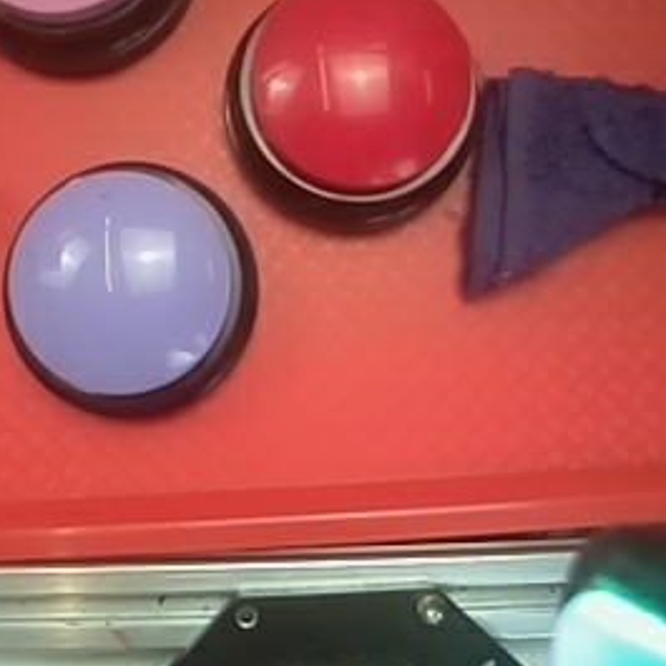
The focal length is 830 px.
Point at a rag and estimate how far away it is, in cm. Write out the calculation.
Position in the image: (596, 167)
Edges: (564, 76), (626, 219)
Size in pixels = √((626 - 564)² + (219 - 76)²) = 156 px
Actual size ≈ 5.2 cm
Depth = focal length × actual size / size in pixels = 830 × 5.2 / 156 = 27.7 cm
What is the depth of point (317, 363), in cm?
28.3
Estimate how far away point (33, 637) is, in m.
0.274
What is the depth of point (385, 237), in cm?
28.5
